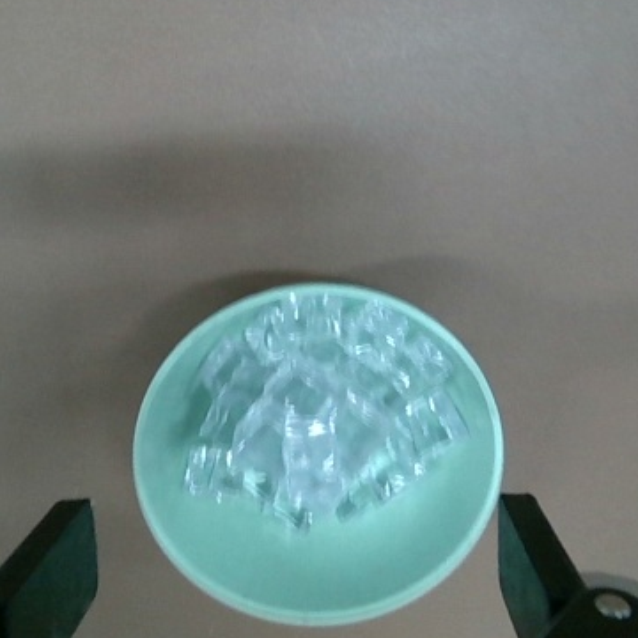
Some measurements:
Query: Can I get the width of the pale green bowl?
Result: 5.2 in
